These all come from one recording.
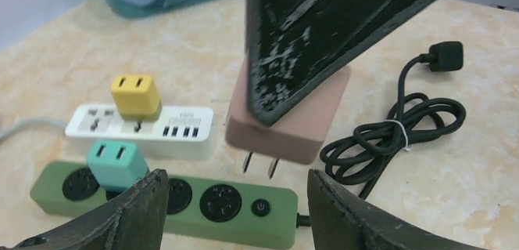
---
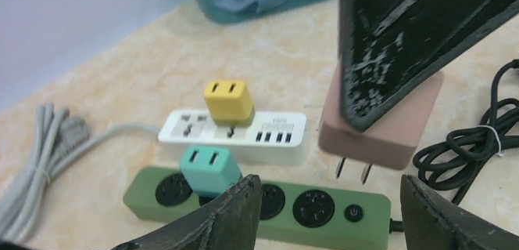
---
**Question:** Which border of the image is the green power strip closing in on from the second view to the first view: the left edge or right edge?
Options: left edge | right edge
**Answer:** left edge

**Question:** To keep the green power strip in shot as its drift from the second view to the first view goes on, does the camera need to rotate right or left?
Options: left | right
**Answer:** left

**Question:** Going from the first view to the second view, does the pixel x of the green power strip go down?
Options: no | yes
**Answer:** no

